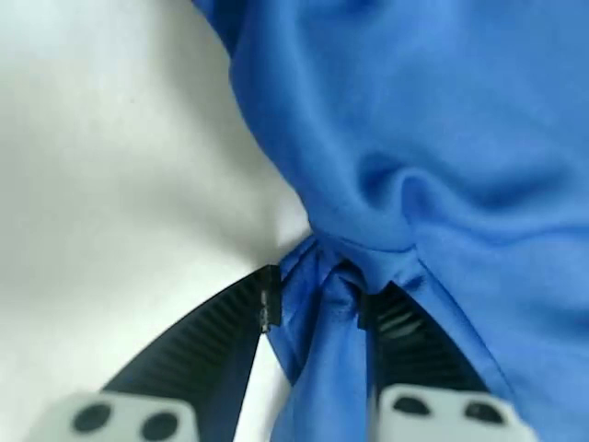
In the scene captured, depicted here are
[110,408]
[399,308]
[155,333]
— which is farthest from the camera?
[155,333]

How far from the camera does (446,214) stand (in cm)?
12.9

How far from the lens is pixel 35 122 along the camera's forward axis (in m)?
0.111

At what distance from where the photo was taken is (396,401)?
76 millimetres

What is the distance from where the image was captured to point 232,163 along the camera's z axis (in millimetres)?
120

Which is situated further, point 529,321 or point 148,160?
point 529,321

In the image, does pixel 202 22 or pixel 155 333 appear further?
pixel 155 333

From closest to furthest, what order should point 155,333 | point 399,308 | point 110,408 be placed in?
1. point 110,408
2. point 399,308
3. point 155,333

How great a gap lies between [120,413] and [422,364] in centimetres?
5.9

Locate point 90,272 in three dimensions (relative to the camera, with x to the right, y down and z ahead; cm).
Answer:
(-6.3, 1.5, 12.4)

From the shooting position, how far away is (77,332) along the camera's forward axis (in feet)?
0.424

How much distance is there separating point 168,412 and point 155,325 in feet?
0.206

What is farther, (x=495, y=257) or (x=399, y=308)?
(x=495, y=257)

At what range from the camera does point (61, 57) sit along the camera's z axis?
108 millimetres

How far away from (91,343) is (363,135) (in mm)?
106

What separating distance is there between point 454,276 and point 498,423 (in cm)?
6.8

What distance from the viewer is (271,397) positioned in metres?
0.141

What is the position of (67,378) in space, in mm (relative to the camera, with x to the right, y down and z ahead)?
(-76, 50, 133)

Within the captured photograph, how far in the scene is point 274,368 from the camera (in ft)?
0.452

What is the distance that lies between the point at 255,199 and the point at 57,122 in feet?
0.185

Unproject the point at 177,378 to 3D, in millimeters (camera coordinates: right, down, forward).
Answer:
(-25, 32, 84)

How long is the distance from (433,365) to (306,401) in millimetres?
64

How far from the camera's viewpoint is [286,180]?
0.400ft
